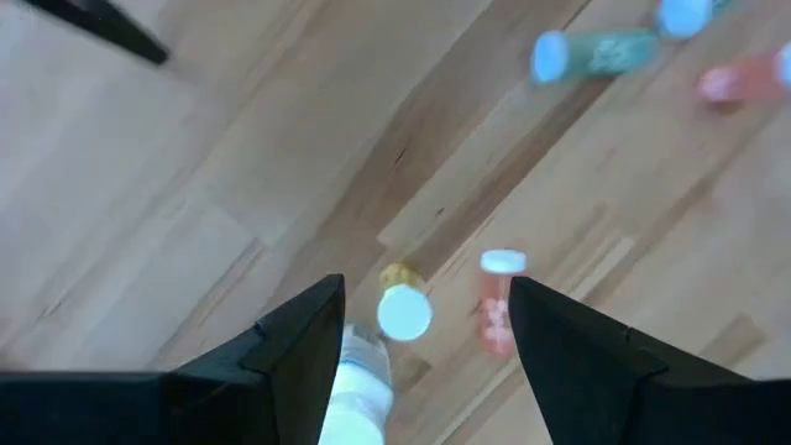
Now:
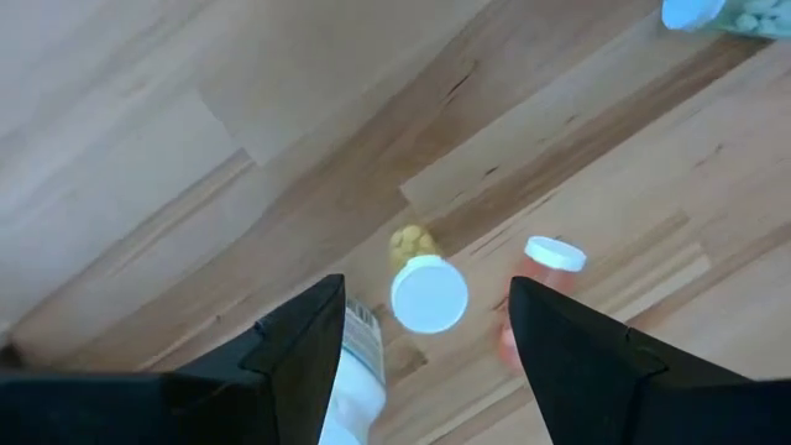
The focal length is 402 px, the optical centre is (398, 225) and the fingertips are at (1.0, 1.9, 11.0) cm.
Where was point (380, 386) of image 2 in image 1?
[390, 390]
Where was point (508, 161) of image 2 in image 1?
[451, 201]
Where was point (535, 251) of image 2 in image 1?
[489, 263]
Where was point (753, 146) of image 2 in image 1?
[634, 147]
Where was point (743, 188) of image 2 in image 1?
[639, 179]
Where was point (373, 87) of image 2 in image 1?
[341, 170]
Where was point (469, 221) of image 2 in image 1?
[434, 251]
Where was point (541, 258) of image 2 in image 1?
[494, 268]
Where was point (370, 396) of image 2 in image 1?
[382, 396]
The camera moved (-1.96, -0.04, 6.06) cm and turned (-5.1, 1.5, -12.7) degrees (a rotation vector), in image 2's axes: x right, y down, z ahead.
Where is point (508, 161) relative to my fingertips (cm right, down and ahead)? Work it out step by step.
Match in image 1: (451, 201)
Lens distortion: small
With the camera's turn undone = (451, 201) rotated by (5.1, -1.5, 12.7) degrees = (449, 176)
Shift in x = 449 - 508 = -59 px
Pixels from centre = 449 - 398 = 51 px
Depth = (focal length * move right - pixels from centre * move ahead) / shift = (402 * (-1.96) - 51 * 6.06) / (-59) = (-787.92 - 309.06) / (-59) = -1096.98 / (-59) = 18.6 cm
Right of the camera = (x - centre x) * depth / focal length = (508 - 398) * 18.6 / 402 = 5.1 cm
Down from the camera = (y - centre y) * depth / focal length = (161 - 225) * 18.6 / 402 = -3.0 cm
From the fingertips = (right, down, depth) - fingertips = (5.1, -3.0, 18.6) - (1.0, 1.9, 11.0) = (4.1, -4.9, 7.6) cm
If I closed now, would that point be between the fingertips? no
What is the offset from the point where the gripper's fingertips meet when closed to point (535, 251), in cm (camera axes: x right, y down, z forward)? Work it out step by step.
Match in image 1: (489, 263)
Lens distortion: small
With the camera's turn undone = (489, 263) rotated by (5.1, -1.5, 12.7) degrees = (471, 245)
Shift in x = 471 - 535 = -64 px
Pixels from centre = 471 - 398 = 73 px
Depth = (focal length * move right - pixels from centre * move ahead) / shift = (402 * (-1.96) - 73 * 6.06) / (-64) = (-787.92 - 442.38) / (-64) = -1230.3 / (-64) = 19.2 cm
Right of the camera = (x - centre x) * depth / focal length = (535 - 398) * 19.2 / 402 = 6.5 cm
Down from the camera = (y - centre y) * depth / focal length = (251 - 225) * 19.2 / 402 = 1.2 cm
From the fingertips = (right, down, depth) - fingertips = (6.5, 1.2, 19.2) - (1.0, 1.9, 11.0) = (5.5, -0.7, 8.2) cm
If I closed now, would that point be between the fingertips? no
